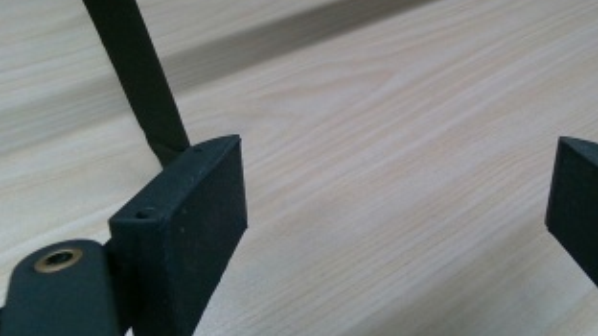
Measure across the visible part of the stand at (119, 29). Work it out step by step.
Actual span ≈ 1.1 cm
Edge pixels: (100, 38), (142, 19)
Span in pixels = √((142 − 100)² + (38 − 19)²) = 46 px
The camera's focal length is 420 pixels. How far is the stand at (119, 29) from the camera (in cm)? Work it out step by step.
Distance = focal length × actual span ÷ span in pixels = 420 × 1.1 ÷ 46 = 10.0 cm
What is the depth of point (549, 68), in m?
0.180
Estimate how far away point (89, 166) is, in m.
0.147
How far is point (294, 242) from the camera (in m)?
0.121
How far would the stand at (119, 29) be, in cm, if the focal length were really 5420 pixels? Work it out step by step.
Distance = focal length × actual span ÷ span in pixels = 5420 × 1.1 ÷ 46 = 129.6 cm
